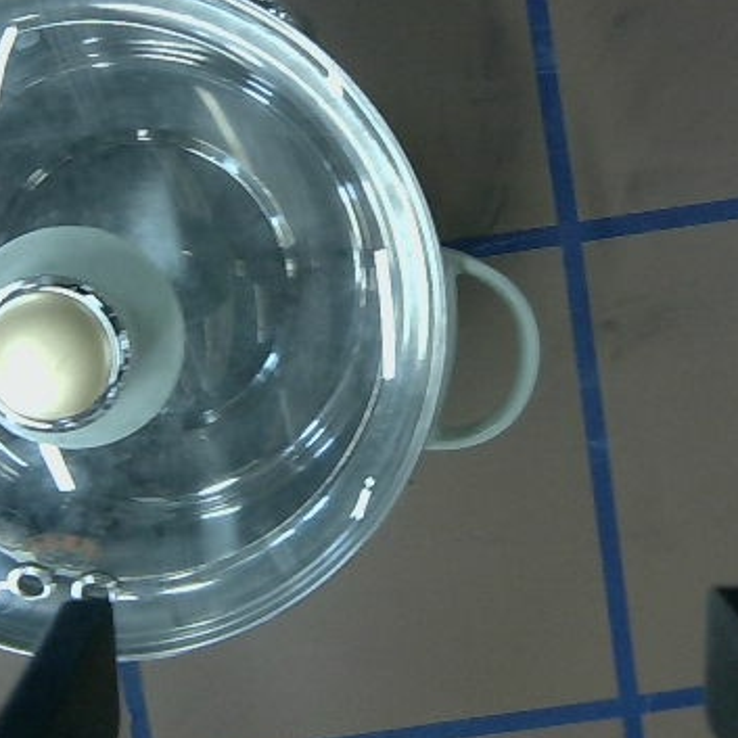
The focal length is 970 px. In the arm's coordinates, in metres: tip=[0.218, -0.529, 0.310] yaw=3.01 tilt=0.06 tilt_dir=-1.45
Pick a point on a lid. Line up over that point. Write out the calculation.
Lid: pixel (90, 329)
Spot straight below the gripper: (375, 404)
Gap right in the image ~ -0.080 m
Gap up in the image ~ 0.036 m
Image right, in the arm's axes = (cos(yaw), sin(yaw)) = (cos(3.01), sin(3.01)) = (-0.991, 0.131)
Image up, in the arm's axes = (-sin(yaw), cos(yaw)) = (-0.131, -0.991)
Move = gap right * image right + gap up * image up = -0.080 * (-0.991, 0.131) + 0.036 * (-0.131, -0.991) = (0.075, -0.046) m
Goal = tip + move = (0.218, -0.529) + (0.075, -0.046) = (0.293, -0.575) m
Length of the move = sqrt(0.075**2 + (-0.046)**2) = 0.088 m
Already lined up (within 0.02 m)? 0.088 >= 0.02, so no
